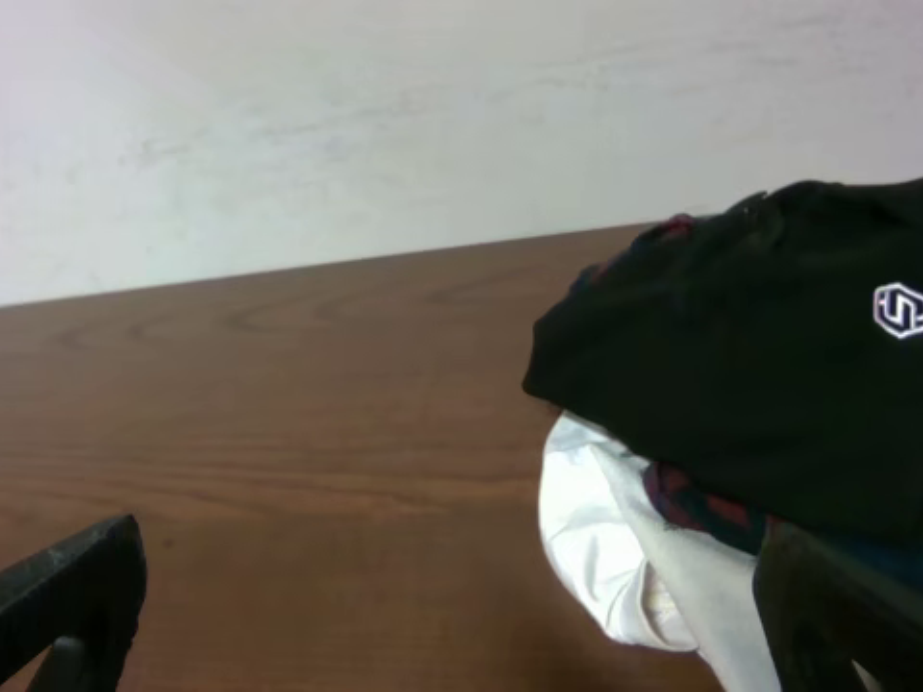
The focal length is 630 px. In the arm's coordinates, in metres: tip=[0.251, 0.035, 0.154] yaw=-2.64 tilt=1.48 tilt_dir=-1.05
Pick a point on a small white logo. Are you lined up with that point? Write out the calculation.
Small white logo: pixel (900, 304)
Spot straight below the gripper: below the image
Offset right in the image ≈ 0.165 m
Offset up in the image ≈ 0.156 m
Image right, in the arm's axes = (cos(yaw), sin(yaw)) = (cos(-2.64), sin(-2.64)) = (-0.877, -0.481)
Image up, in the arm's axes = (-sin(yaw), cos(yaw)) = (0.481, -0.877)
Move = offset right × image right + offset up × image up = 0.165 × (-0.877, -0.481) + 0.156 × (0.481, -0.877) = (-0.070, -0.216) m
New position = tip + move = (0.251, 0.035) + (-0.070, -0.216) = (0.181, -0.181) m
Length of the move = √((-0.070)² + (-0.216)²) = 0.227 m
Lined up (within 0.02 m)? 0.227 ≥ 0.02, so no
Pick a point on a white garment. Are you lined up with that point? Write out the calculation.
White garment: pixel (656, 579)
Spot straight below the gripper: below the image
Offset right in the image ≈ 0.049 m
Offset up in the image ≈ 0.104 m
Image right, in the arm's axes = (cos(yaw), sin(yaw)) = (cos(-2.64), sin(-2.64)) = (-0.877, -0.481)
Image up, in the arm's axes = (-sin(yaw), cos(yaw)) = (0.481, -0.877)
Move = offset right × image right + offset up × image up = 0.049 × (-0.877, -0.481) + 0.104 × (0.481, -0.877) = (0.007, -0.115) m
New position = tip + move = (0.251, 0.035) + (0.007, -0.115) = (0.258, -0.080) m
Length of the move = √(0.007² + (-0.115)²) = 0.115 m
Lined up (within 0.02 m)? 0.115 ≥ 0.02, so no
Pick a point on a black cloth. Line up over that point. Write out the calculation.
Black cloth: pixel (716, 348)
Spot straight below the gripper: below the image
Offset right in the image ≈ 0.097 m
Offset up in the image ≈ 0.169 m
Image right, in the arm's axes = (cos(yaw), sin(yaw)) = (cos(-2.64), sin(-2.64)) = (-0.877, -0.481)
Image up, in the arm's axes = (-sin(yaw), cos(yaw)) = (0.481, -0.877)
Move = offset right × image right + offset up × image up = 0.097 × (-0.877, -0.481) + 0.169 × (0.481, -0.877) = (-0.004, -0.195) m
New position = tip + move = (0.251, 0.035) + (-0.004, -0.195) = (0.247, -0.160) m
Length of the move = √((-0.004)² + (-0.195)²) = 0.195 m
Lined up before the move (within 0.02 m)? 0.195 ≥ 0.02, so no
